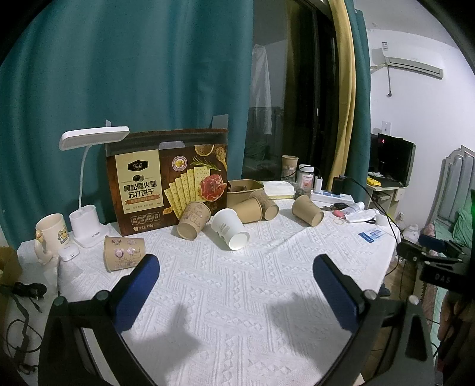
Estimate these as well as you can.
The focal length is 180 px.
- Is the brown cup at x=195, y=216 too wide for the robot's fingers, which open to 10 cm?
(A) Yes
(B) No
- B
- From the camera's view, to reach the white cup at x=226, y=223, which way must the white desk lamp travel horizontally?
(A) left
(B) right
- B
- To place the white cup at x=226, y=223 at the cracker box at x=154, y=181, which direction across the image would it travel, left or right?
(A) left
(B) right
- A
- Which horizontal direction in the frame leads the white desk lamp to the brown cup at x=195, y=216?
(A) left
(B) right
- B
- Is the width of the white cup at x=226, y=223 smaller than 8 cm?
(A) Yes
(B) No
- A
